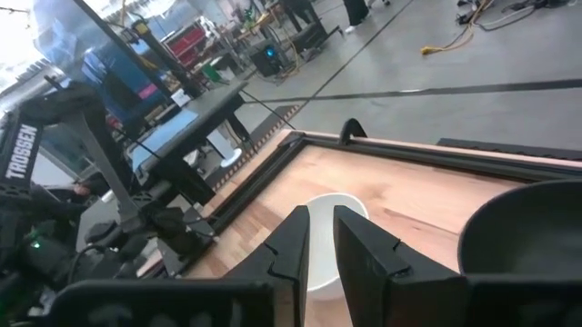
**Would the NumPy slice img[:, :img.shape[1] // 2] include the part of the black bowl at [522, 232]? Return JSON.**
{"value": "no"}

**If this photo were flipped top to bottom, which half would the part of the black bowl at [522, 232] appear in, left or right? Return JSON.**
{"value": "right"}

